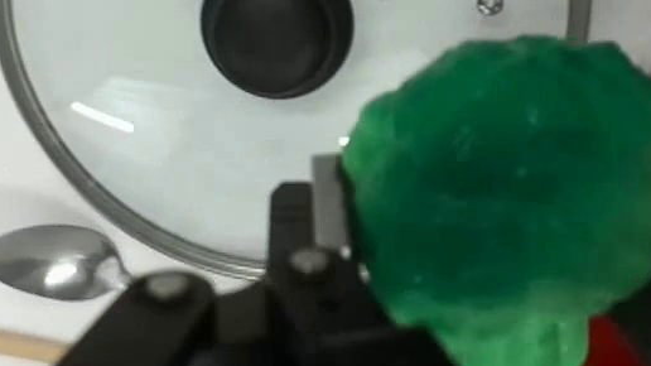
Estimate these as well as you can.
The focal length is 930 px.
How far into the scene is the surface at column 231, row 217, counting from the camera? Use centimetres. 42.6 cm
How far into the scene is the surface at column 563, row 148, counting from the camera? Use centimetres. 13.2 cm
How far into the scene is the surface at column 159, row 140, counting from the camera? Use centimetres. 41.6 cm
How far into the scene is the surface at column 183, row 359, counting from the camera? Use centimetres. 10.8 cm
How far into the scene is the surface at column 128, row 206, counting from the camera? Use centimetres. 43.0 cm
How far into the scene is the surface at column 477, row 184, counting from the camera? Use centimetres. 13.3 cm
